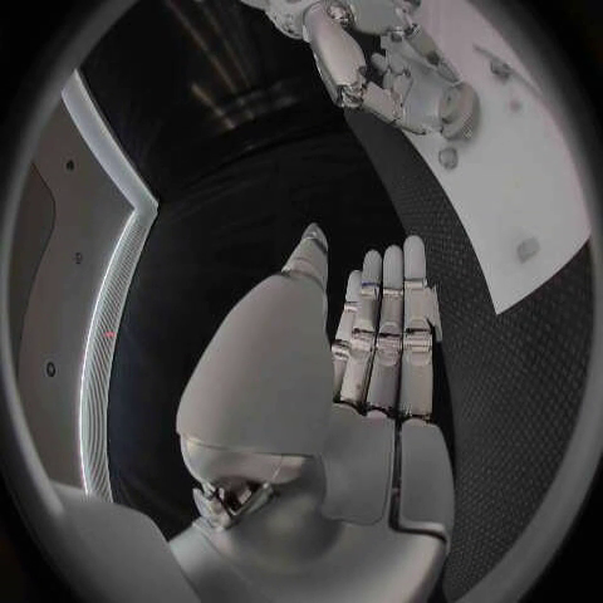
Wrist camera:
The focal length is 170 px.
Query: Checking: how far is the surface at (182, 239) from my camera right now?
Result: 1.049 m.
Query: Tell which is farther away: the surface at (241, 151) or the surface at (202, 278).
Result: The surface at (241, 151).
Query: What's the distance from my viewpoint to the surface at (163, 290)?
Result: 0.933 m.
